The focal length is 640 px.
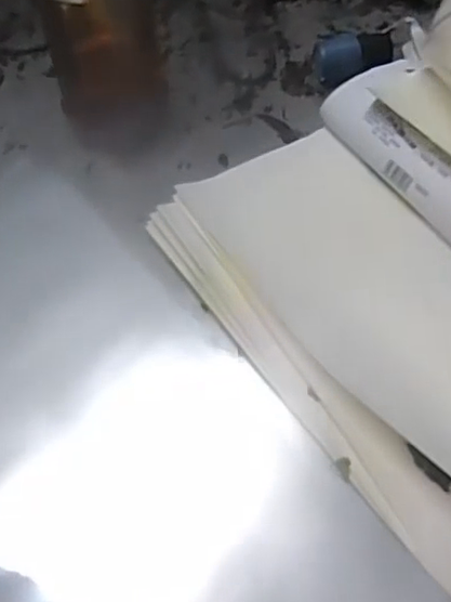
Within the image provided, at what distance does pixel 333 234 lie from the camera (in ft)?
1.750

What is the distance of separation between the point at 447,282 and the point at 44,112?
0.409 metres

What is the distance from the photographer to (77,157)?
58.4cm

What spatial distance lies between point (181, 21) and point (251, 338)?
0.393 m

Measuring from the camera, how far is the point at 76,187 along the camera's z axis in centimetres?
55.5

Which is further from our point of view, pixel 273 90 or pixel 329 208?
pixel 273 90

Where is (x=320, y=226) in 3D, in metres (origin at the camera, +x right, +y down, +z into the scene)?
(0.080, -0.063, 0.536)

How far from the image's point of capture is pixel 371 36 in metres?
0.630

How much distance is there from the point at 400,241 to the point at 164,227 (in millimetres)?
194

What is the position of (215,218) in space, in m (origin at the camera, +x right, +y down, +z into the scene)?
(-0.008, -0.069, 0.529)

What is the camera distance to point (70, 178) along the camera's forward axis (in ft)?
1.849

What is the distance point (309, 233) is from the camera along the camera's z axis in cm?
53.5

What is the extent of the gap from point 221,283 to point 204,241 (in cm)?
4.1

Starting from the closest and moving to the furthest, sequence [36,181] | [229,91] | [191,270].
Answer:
[191,270], [36,181], [229,91]

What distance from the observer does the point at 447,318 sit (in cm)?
50.0

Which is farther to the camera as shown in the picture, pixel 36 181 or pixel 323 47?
pixel 323 47

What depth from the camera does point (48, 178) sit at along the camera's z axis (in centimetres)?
56.3

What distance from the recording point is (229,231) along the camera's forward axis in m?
0.529

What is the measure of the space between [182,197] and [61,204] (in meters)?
0.104

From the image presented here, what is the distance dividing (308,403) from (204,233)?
16.3 centimetres

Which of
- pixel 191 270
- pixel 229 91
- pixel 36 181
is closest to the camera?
pixel 191 270

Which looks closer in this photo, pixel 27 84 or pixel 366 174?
pixel 366 174

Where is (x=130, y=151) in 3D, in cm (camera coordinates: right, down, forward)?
(-8.7, -13.7, 57.9)
